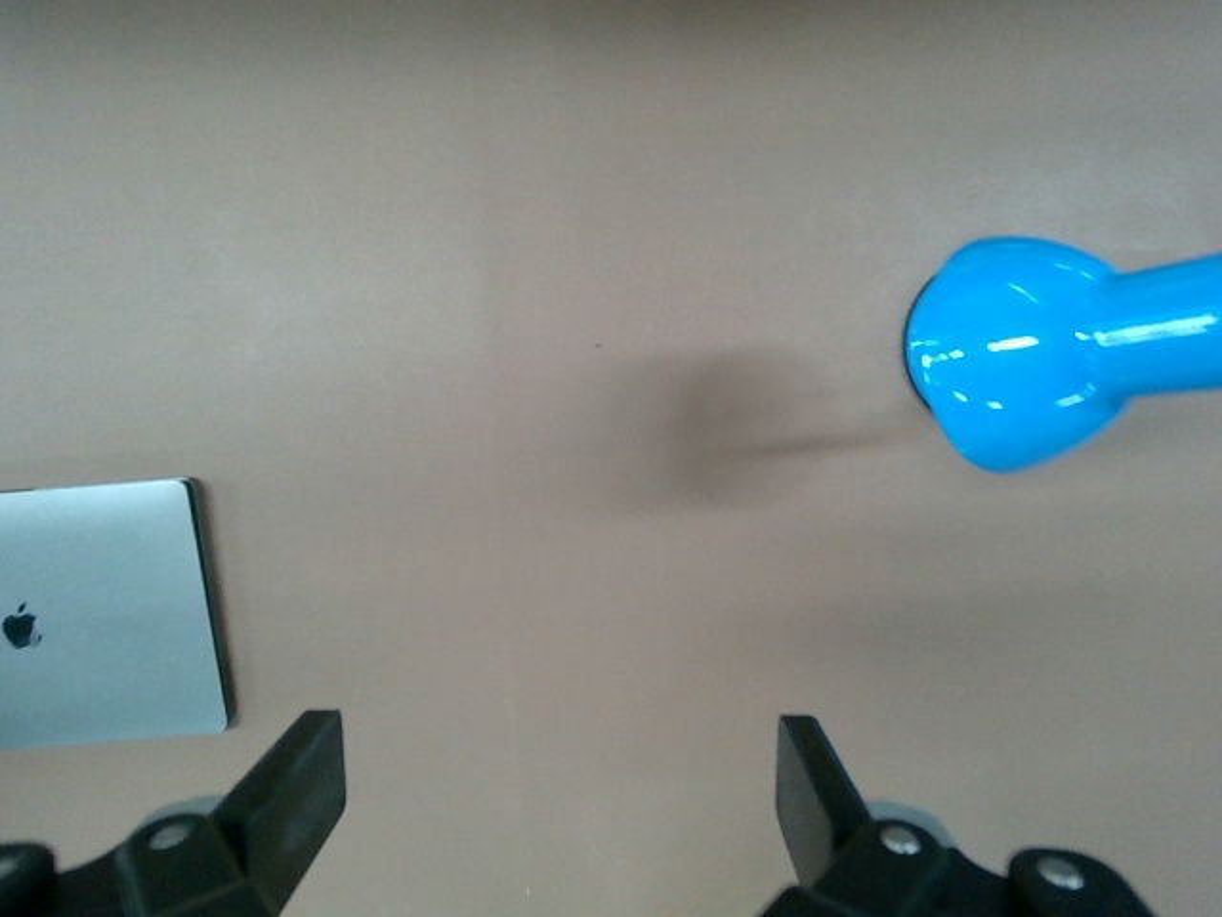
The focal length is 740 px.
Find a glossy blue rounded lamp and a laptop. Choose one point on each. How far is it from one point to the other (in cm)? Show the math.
Glossy blue rounded lamp: pixel (1022, 373), depth ≈ 33.7 cm
Laptop: pixel (105, 612), depth ≈ 58.9 cm
Difference in the image plane ≈ 61.8 cm
Depth difference = 58.9 - 33.7 = 25.2 cm
Distance = sqrt(difference in the image plane^2 + depth difference^2) = sqrt(61.8^2 + 25.2^2) = 66.7 cm
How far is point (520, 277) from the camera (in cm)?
57.0
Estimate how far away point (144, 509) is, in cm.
58.0
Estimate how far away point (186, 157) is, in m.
0.558
